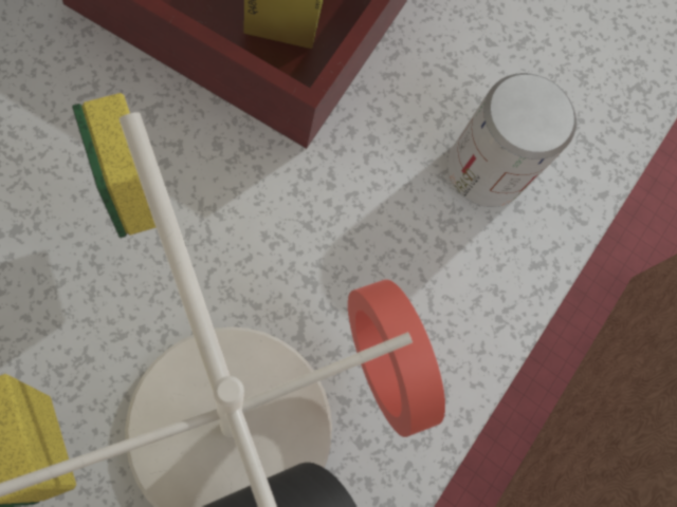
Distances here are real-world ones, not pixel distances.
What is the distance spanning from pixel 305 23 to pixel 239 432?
405 millimetres

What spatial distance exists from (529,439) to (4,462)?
120.7cm

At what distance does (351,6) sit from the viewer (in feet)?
2.307

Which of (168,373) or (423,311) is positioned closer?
(168,373)

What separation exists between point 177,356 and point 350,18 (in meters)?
0.356

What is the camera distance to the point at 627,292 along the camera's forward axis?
153.5 centimetres

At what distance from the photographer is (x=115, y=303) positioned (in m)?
0.591

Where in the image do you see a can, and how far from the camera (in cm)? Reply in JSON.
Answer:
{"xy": [511, 138], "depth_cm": 56.0}

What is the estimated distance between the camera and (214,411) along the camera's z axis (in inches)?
16.72

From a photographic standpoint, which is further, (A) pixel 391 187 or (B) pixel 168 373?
(A) pixel 391 187

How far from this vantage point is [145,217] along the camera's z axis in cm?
52.1

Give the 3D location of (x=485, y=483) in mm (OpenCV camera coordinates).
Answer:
(278, 436, 1406)

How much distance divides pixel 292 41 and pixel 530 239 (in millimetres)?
281

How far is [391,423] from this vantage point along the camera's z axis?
0.513 m

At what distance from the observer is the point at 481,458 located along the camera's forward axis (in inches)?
55.88

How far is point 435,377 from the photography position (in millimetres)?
455

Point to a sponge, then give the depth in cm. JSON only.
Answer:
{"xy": [12, 438], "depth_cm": 40.4}

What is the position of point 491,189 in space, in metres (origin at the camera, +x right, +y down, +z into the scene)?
(0.128, -0.054, 0.624)

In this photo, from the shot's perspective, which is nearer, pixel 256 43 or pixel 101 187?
pixel 101 187
